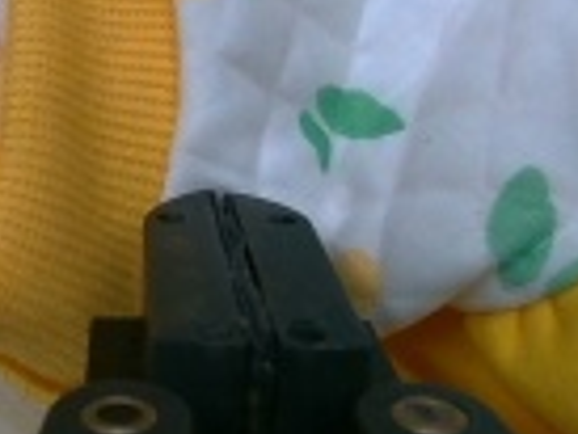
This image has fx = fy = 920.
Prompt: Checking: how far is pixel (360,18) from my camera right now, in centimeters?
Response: 9.9 cm.

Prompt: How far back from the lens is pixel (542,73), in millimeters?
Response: 112 mm.

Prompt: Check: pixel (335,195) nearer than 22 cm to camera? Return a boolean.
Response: True

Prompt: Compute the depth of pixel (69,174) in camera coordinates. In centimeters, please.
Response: 8.4 cm.

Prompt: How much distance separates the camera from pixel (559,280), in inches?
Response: 4.0 in.

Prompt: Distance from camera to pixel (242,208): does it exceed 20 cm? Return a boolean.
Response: False

